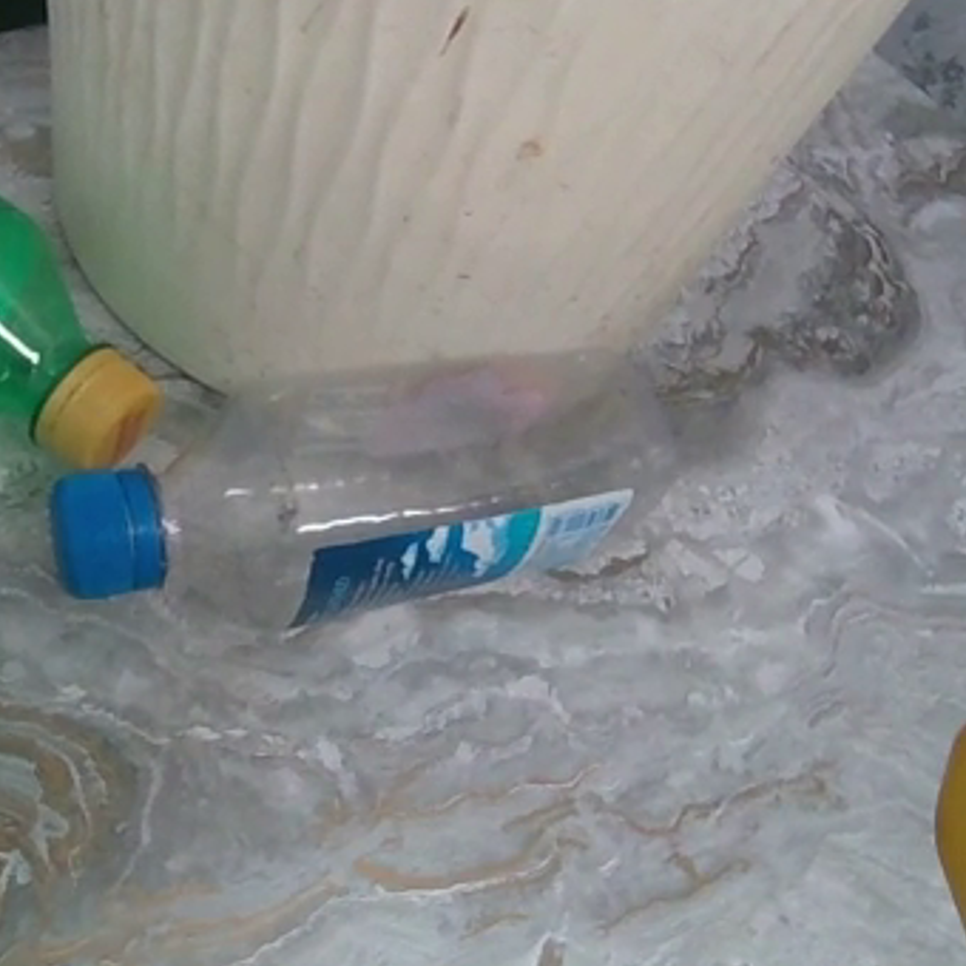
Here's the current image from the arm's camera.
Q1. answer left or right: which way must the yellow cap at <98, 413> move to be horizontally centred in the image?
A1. Right.

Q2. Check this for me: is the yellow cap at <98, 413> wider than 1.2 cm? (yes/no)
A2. Yes.

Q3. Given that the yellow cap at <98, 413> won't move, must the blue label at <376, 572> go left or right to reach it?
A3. Left.

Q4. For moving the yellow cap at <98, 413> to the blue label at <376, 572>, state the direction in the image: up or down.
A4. Down.

